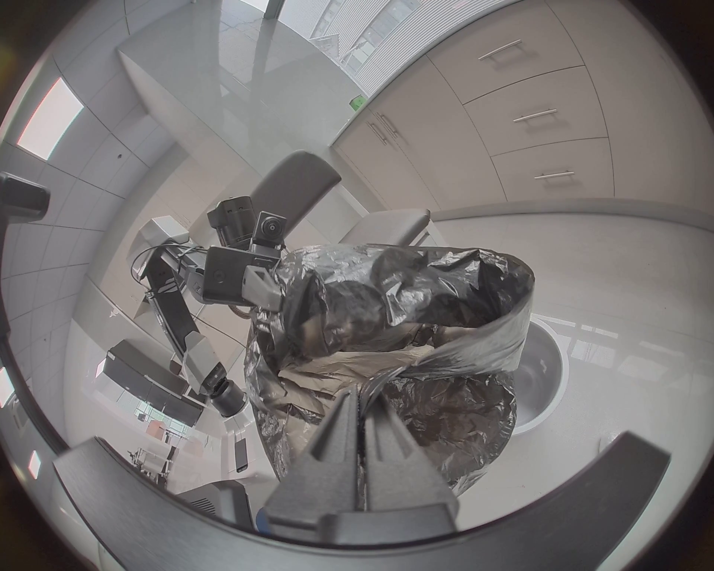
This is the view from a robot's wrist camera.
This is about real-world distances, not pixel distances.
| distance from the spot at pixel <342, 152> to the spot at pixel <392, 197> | 42 cm |
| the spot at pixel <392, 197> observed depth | 115 cm |
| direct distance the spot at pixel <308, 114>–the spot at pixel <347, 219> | 72 cm |
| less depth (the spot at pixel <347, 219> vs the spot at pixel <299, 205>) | The spot at pixel <299, 205> |
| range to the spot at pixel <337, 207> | 111 cm |
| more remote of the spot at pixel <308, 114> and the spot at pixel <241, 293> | The spot at pixel <308, 114> |
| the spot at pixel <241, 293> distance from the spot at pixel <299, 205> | 57 cm |
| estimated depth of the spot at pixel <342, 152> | 105 cm |
